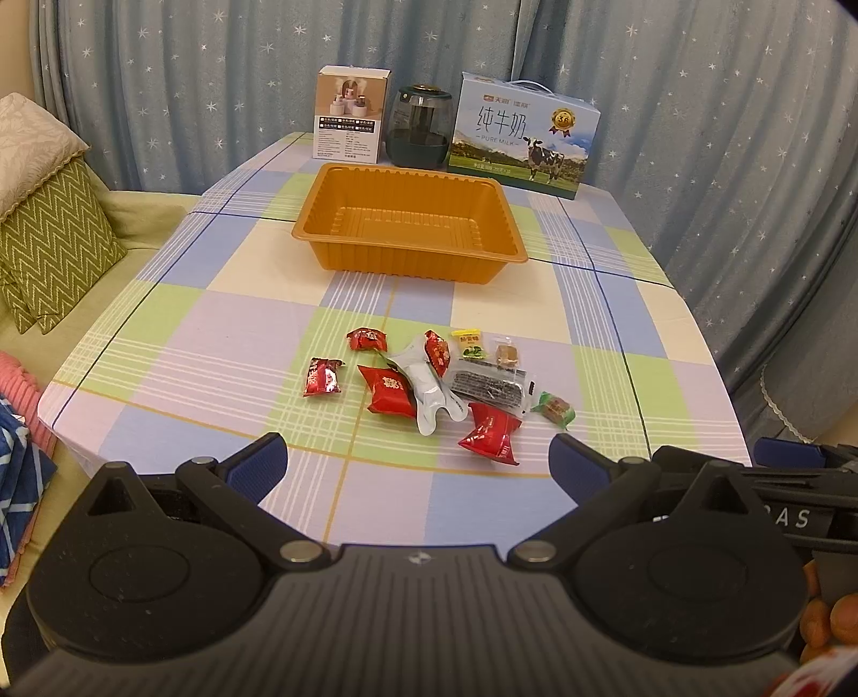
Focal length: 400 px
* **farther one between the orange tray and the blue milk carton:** blue milk carton
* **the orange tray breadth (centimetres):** 27.7
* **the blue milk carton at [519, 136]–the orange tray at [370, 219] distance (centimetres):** 36.0
